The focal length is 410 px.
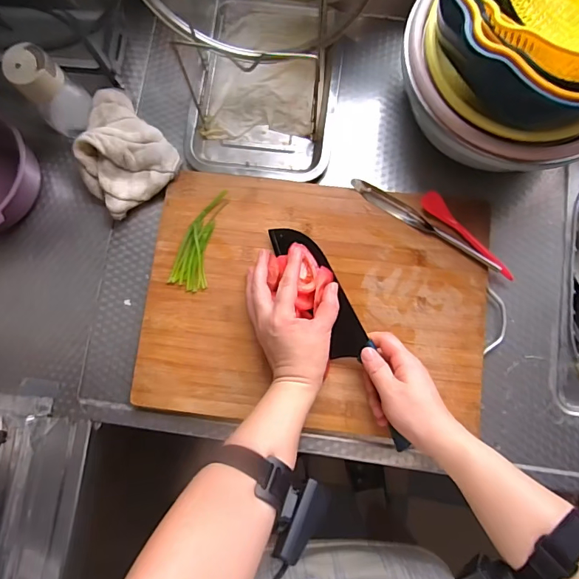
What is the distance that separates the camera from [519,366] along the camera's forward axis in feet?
1.626

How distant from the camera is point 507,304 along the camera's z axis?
19.93 inches

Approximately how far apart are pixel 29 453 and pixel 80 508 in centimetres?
9.0

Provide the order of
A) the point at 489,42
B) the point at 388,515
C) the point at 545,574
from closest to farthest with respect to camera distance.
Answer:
the point at 545,574
the point at 489,42
the point at 388,515

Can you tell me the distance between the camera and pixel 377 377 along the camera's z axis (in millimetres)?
419

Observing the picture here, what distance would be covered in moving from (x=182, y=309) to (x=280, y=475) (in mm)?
233

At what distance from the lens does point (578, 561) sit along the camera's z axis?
302 millimetres

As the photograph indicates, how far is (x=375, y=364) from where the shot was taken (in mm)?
427

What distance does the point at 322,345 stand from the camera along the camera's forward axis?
0.429 metres

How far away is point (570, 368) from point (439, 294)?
187 millimetres

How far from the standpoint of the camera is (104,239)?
1.748ft

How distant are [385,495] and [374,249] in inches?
40.27

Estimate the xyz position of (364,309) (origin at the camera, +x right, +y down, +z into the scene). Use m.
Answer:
(0.089, 0.024, 0.491)

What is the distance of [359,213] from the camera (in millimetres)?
510

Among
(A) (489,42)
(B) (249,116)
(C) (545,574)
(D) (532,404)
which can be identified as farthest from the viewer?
(B) (249,116)

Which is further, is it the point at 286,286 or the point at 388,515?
the point at 388,515

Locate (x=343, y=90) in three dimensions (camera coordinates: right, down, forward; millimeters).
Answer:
(73, -267, 556)

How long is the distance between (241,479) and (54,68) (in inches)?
19.18

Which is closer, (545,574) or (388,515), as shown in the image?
(545,574)

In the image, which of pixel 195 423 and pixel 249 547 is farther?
pixel 195 423

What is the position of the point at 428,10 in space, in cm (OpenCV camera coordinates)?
(14.8, -29.6, 44.1)

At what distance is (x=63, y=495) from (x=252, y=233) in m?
0.385

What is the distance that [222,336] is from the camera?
1.627 ft
